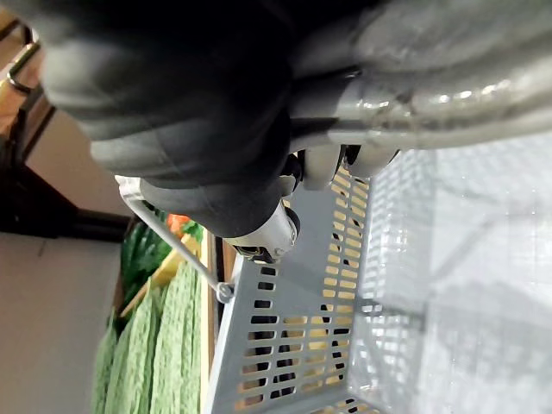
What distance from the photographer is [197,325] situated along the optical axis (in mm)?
364

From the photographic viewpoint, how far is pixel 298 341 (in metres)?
0.268

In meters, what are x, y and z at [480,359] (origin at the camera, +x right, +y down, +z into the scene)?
(0.184, 0.124, 0.223)

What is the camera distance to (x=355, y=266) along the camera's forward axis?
1.058ft

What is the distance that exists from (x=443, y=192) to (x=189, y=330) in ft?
1.226

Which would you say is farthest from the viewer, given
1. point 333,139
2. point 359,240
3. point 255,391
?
point 359,240

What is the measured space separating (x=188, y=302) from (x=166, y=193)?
38.3 cm

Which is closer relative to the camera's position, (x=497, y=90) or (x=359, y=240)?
(x=497, y=90)

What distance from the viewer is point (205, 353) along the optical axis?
30.4cm

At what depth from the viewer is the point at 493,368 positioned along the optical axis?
21.4 centimetres

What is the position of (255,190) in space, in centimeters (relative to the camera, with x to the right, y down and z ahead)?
(-0.4, -0.7, 7.0)

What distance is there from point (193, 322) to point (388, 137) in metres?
0.387

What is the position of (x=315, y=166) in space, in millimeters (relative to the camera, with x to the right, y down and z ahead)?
(17, -19, 97)

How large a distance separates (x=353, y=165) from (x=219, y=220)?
0.055 metres

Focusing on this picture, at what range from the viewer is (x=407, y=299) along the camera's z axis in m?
0.279

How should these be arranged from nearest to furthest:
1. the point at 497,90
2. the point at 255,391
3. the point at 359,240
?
the point at 497,90 → the point at 255,391 → the point at 359,240

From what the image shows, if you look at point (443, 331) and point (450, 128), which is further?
point (443, 331)

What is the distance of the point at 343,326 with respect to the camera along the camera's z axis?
1.021 ft

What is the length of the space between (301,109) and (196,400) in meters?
0.343

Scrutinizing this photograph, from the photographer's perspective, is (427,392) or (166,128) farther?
(427,392)

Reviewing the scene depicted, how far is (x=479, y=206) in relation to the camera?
0.252 metres

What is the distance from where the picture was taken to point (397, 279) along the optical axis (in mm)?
292

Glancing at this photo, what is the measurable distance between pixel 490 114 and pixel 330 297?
28.2cm
